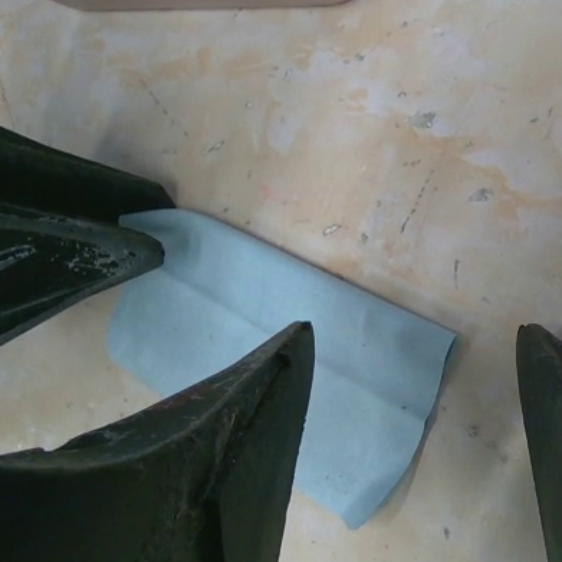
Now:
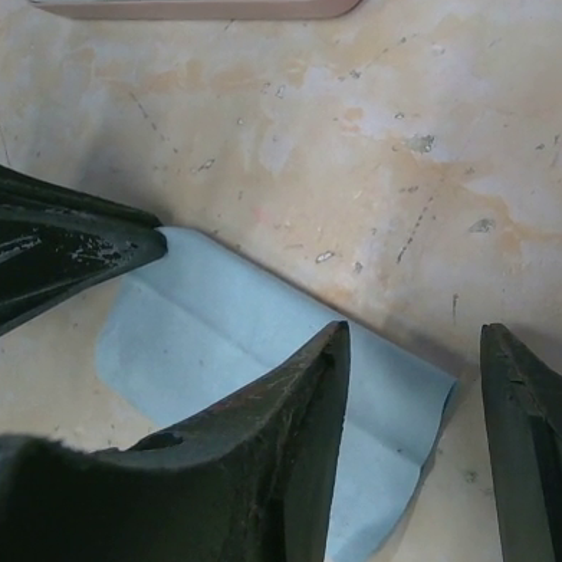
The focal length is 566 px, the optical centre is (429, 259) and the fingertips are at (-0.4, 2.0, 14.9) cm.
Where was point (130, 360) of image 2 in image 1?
[140, 338]
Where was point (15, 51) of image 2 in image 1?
[26, 43]
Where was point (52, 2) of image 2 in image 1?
out of view
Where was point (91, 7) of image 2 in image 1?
out of view
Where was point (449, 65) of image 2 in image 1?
[448, 46]
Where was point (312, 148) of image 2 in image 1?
[318, 128]
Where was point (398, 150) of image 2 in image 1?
[401, 127]
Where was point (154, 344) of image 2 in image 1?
[164, 322]
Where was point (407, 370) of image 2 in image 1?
[410, 331]
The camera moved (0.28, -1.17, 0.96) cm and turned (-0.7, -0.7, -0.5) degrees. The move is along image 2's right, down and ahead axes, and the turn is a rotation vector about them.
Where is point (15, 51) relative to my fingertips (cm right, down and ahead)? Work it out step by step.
Same point in image 1: (26, 43)
Lens distortion: small
With the camera's turn undone = (26, 43) rotated by (0.7, 0.7, 0.5) degrees = (36, 33)
Parallax in x = 36 − 15 = 21 px
Pixels from centre = 36 − 429 = -393 px
Depth = (focal length × move right − pixels from centre × move ahead) ÷ parallax = (566 × 0.28 − (-393) × 0.96) ÷ 21 = (158.48 − (-377.28)) ÷ 21 = 535.76 ÷ 21 = 25.5 cm
Right of the camera ≈ -19.0 cm
Down from the camera ≈ -9.5 cm
Offset = (right, down, depth) − fingertips = (-19.0, -9.5, 25.5) − (-0.4, 2.0, 14.9) = (-18.6, -11.5, 10.6) cm
Between the fingers? no
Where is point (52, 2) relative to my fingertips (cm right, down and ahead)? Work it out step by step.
Same point in image 1: out of view, so can't triangulate
Estimated depth ≈ 22.2 cm
Right of the camera ≈ -15.0 cm
Down from the camera ≈ -10.2 cm
Offset = (right, down, depth) − fingertips = (-15.0, -10.2, 22.2) − (-0.4, 2.0, 14.9) = (-14.6, -12.2, 7.3) cm
Between the fingers? no
